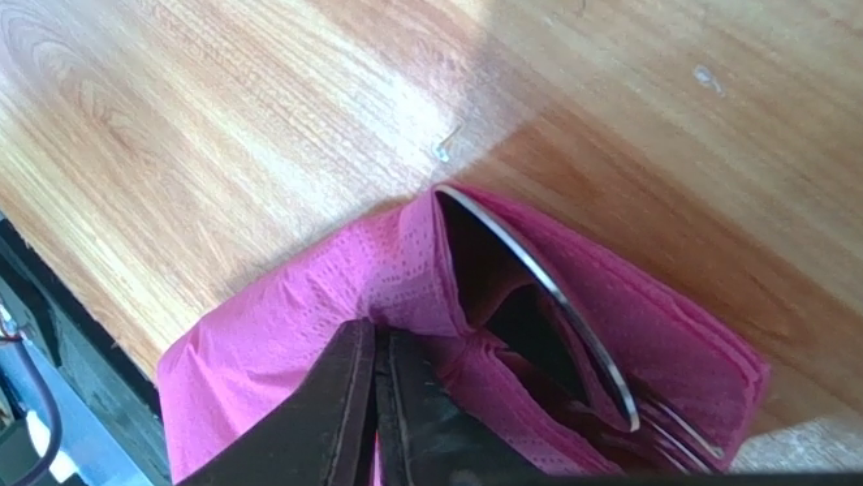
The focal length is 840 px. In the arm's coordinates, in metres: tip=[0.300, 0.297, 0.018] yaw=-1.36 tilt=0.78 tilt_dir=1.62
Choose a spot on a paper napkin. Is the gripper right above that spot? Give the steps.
Paper napkin: pixel (285, 332)
Going straight down, the gripper lands at: (408, 314)
Gap right in the picture ≈ -0.021 m
Gap up in the picture ≈ -0.011 m
Picture right, in the arm's axes = (cos(yaw), sin(yaw)) = (cos(-1.36), sin(-1.36)) = (0.209, -0.978)
Picture up, in the arm's axes = (-sin(yaw), cos(yaw)) = (0.978, 0.209)
Move = gap right * picture right + gap up * picture up = -0.021 * (0.209, -0.978) + (-0.011) * (0.978, 0.209) = (-0.015, 0.018) m
Target = tip + move = (0.300, 0.297) + (-0.015, 0.018) = (0.285, 0.315) m
Distance to move = sqrt((-0.015)^2 + 0.018^2) = 0.023 m
Lined up (within 0.02 m)? 0.023 >= 0.02, so no
